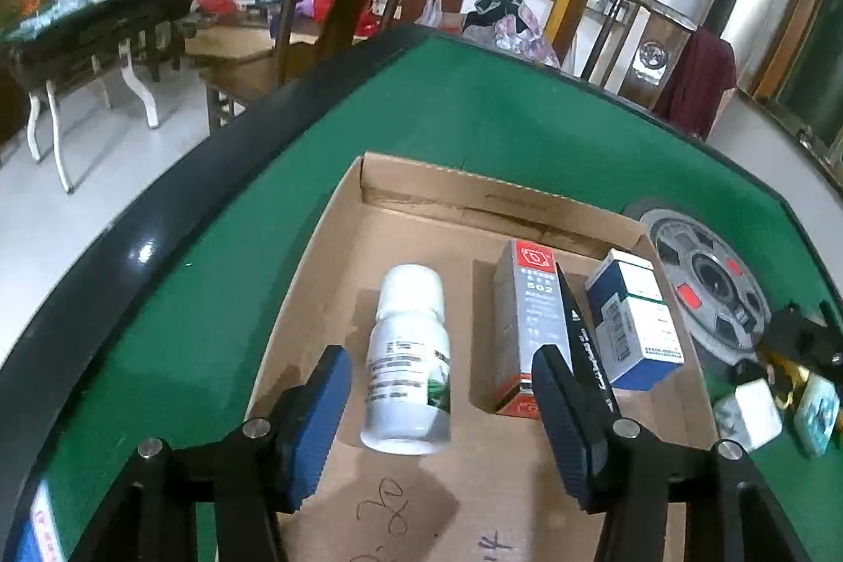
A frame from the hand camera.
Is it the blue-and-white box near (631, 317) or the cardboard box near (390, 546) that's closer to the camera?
The cardboard box is the nearer one.
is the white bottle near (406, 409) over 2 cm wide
Yes
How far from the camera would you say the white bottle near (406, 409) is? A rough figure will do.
Its depth is about 5 in.
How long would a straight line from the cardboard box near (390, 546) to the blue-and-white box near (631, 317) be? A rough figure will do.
I'd say 6 in.
